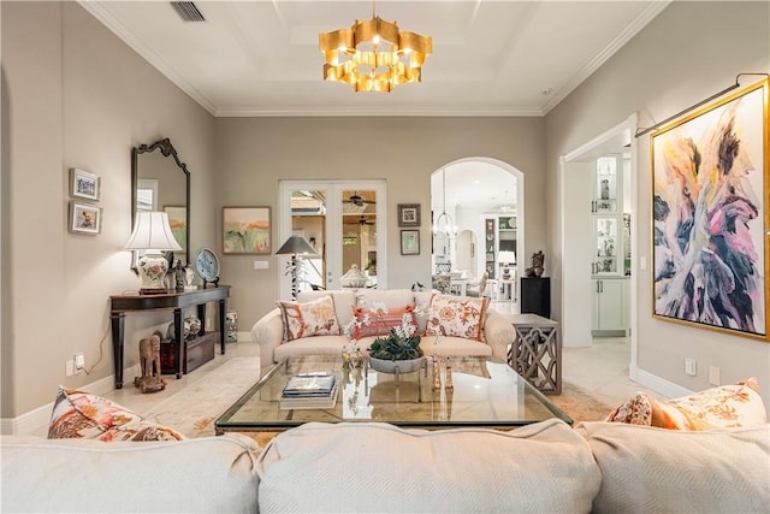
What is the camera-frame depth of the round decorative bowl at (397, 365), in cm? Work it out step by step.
Edge pixels: (369, 364), (426, 363)
Real size across the view ≈ 32.9 cm
Apparent size = √((426 - 369)² + (364 - 363)²) = 57 px
Focal length ≈ 430 px
Distance from the camera = focal length × real size / apparent size = 430 × 32.9 / 57 = 248.2 cm
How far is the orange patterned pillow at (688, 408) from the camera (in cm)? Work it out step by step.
Edge pixels: (605, 420), (762, 399)
Real size across the view ≈ 33.8 cm
Apparent size = √((762 - 605)² + (420 - 399)²) = 158 px
Distance from the camera = focal length × real size / apparent size = 430 × 33.8 / 158 = 92.0 cm
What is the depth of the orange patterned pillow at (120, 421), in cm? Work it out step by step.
Edge pixels: (48, 431), (184, 437)
Real size across the view ≈ 28.4 cm
Apparent size = √((184 - 48)² + (437 - 431)²) = 136 px
Distance from the camera = focal length × real size / apparent size = 430 × 28.4 / 136 = 89.8 cm
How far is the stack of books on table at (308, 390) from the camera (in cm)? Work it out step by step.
Edge pixels: (281, 392), (338, 391)
Real size across the view ≈ 27.3 cm
Apparent size = √((338 - 281)² + (392 - 391)²) = 57 px
Distance from the camera = focal length × real size / apparent size = 430 × 27.3 / 57 = 205.9 cm
